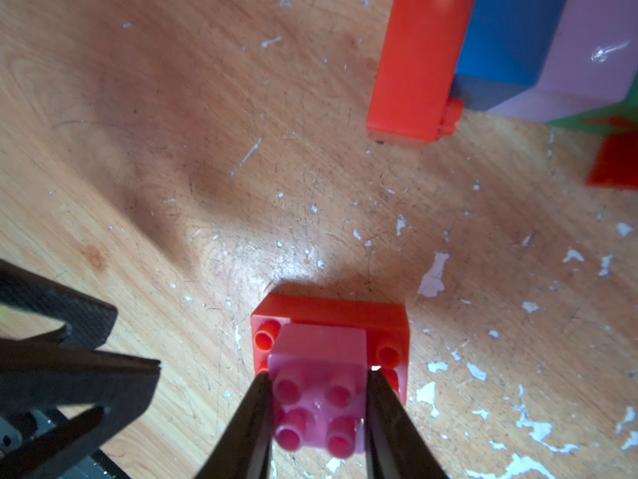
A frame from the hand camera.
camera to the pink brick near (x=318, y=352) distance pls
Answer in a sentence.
That's 8.6 cm.
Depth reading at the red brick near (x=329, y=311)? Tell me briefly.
11.2 cm from the camera.
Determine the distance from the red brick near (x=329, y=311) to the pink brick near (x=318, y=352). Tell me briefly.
Somewhere around 2.7 cm.
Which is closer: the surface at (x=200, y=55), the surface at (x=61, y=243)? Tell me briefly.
Should be the surface at (x=200, y=55).
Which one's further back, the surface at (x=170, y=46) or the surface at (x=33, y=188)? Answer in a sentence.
I'd go with the surface at (x=33, y=188).
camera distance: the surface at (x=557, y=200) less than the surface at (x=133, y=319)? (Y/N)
Y
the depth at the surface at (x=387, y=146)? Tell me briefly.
10.6 cm or so.
